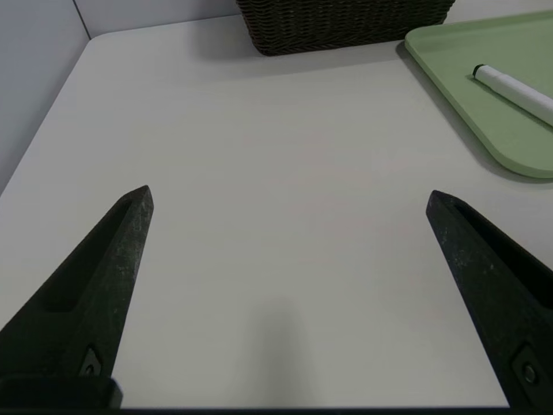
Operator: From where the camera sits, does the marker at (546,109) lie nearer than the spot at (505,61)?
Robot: yes
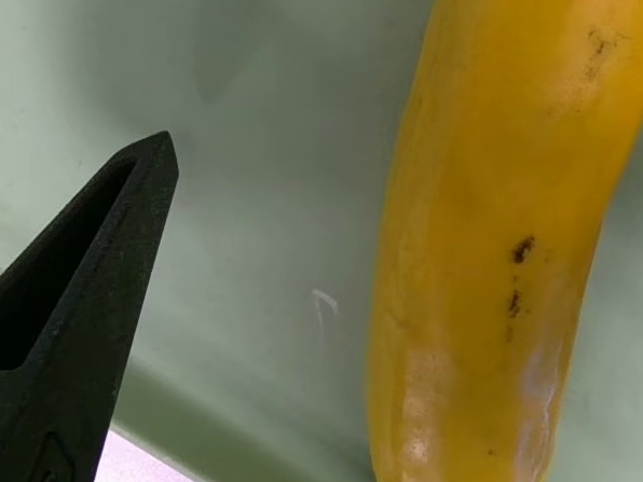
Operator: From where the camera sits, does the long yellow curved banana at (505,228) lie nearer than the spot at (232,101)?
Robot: yes
